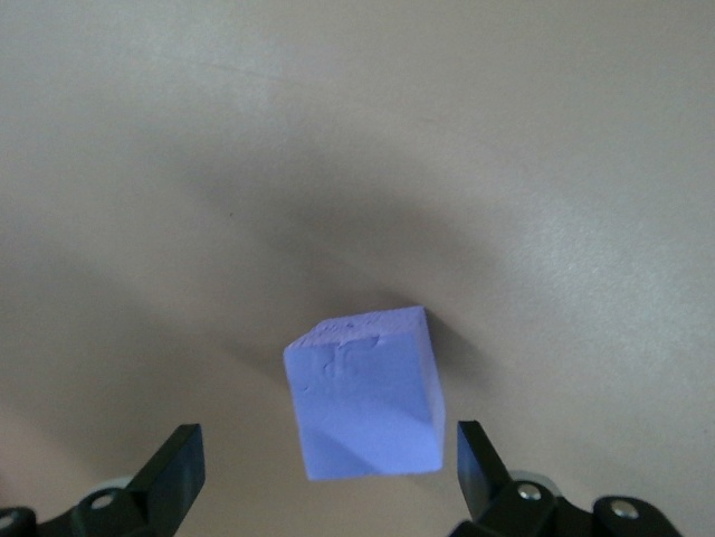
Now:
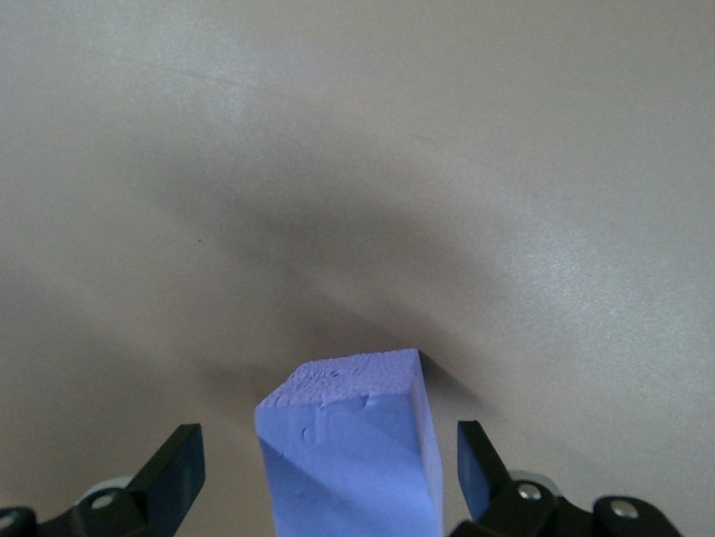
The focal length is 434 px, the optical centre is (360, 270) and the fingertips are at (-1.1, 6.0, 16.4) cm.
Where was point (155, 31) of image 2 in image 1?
[190, 30]
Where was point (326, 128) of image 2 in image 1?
[342, 113]
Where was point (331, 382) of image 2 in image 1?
[347, 330]
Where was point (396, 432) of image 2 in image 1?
[402, 366]
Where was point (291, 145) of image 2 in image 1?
[310, 129]
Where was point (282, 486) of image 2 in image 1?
[308, 414]
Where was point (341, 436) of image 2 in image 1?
[356, 372]
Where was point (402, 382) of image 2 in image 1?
[408, 325]
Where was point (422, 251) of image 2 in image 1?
[427, 220]
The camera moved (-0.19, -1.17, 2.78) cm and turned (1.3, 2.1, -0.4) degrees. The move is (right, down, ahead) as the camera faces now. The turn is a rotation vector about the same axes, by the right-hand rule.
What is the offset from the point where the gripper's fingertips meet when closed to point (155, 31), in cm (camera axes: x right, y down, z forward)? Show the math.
In image 1: (190, 30)
Lens distortion: small
Without the rotation = (190, 30) rotated by (-1.3, -2.1, 0.4) degrees = (175, 38)
Shift in x = 175 - 155 = 20 px
Pixels from centre = 175 - 360 = -185 px
Depth = (focal length × move right - pixels from centre × move ahead) / shift = (434 × (-0.19) - (-185) × 2.78) / 20 = (-82.46 - (-514.3)) / 20 = 431.84 / 20 = 21.6 cm
Right of the camera = (x - centre x) × depth / focal length = (155 - 360) × 21.6 / 434 = -10.2 cm
Down from the camera = (y - centre y) × depth / focal length = (31 - 270) × 21.6 / 434 = -11.9 cm
From the fingertips = (right, down, depth) - fingertips = (-10.2, -11.9, 21.6) - (-1.1, 6.0, 16.4) = (-9.1, -17.9, 5.2) cm
Between the fingers? no
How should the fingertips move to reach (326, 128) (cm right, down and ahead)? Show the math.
In image 1: (342, 113)
Lens distortion: small
Without the rotation = (342, 113) rotated by (-1.3, -2.1, 0.4) degrees = (327, 124)
Shift in y = 124 - 128 = -4 px, too small to triangulate
Depth by eye ≈ 20.0 cm
Right of the camera = (x - centre x) × depth / focal length = (326 - 360) × 20.0 / 434 = -1.6 cm
Down from the camera = (y - centre y) × depth / focal length = (128 - 270) × 20.0 / 434 = -6.5 cm
From the fingertips = (right, down, depth) - fingertips = (-1.6, -6.5, 20.0) - (-1.1, 6.0, 16.4) = (-0.5, -12.5, 3.6) cm
Between the fingers? no
